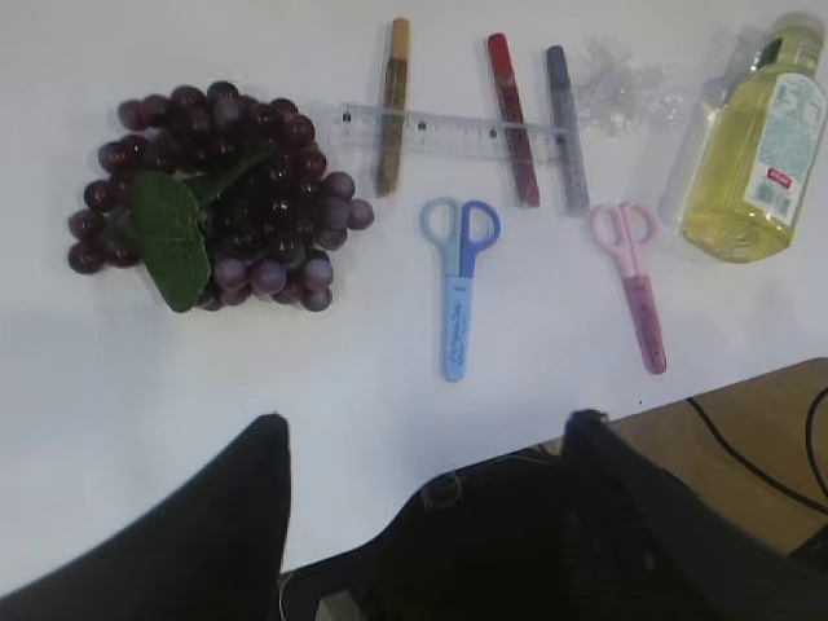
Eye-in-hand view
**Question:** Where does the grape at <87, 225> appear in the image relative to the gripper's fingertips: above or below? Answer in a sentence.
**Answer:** In the image, the grape at <87, 225> is above the gripper's fingertips.

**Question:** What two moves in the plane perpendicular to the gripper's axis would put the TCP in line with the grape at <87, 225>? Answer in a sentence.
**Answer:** Move 18.4 cm to the left and 2.1 cm down.

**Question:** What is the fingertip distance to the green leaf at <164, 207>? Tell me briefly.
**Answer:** 25.0 cm.

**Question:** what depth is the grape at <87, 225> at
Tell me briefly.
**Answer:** About 35.3 cm.

